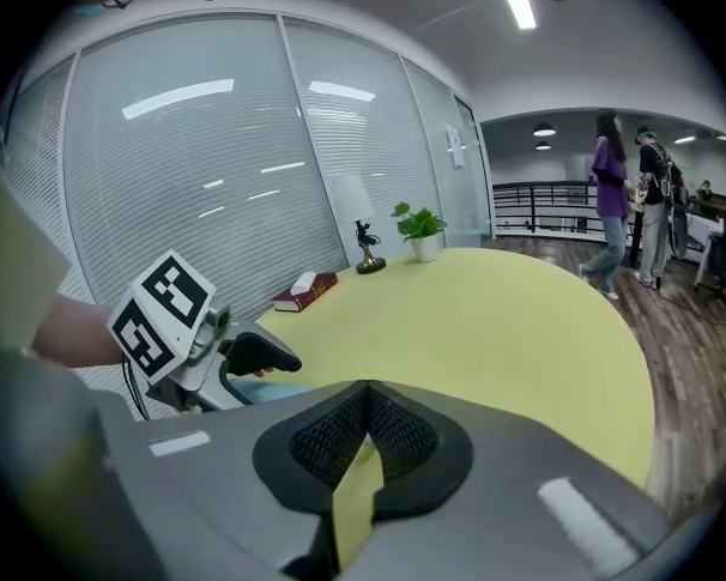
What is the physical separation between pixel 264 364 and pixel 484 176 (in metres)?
3.691

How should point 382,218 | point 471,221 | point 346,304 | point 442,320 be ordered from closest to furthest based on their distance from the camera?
1. point 442,320
2. point 346,304
3. point 382,218
4. point 471,221

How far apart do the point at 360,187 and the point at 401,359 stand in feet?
1.981

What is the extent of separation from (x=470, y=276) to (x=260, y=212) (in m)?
0.799

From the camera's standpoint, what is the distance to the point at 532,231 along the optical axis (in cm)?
244.7

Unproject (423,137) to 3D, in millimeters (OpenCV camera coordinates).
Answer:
(510, -1315, 1223)

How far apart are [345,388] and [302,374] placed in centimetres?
26.3

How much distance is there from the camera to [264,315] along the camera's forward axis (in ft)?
2.142

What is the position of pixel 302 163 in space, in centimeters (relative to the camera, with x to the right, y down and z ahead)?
(-28.4, -58.6, 71.5)

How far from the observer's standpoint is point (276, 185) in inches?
26.35

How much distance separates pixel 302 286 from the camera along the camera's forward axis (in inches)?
23.80

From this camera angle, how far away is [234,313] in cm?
65.4

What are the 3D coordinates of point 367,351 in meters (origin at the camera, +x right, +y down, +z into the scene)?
(0.007, 0.114, 0.330)

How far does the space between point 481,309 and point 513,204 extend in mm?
3856

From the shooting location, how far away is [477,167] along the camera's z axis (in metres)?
2.129

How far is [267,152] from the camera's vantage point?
2.004 ft

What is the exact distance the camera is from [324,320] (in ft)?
1.598

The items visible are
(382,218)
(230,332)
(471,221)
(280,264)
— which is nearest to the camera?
(230,332)

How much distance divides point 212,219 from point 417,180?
1.344 metres

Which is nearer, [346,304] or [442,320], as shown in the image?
[442,320]

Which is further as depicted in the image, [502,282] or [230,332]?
[502,282]

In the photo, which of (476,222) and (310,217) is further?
(476,222)

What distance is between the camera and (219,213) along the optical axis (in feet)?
1.835
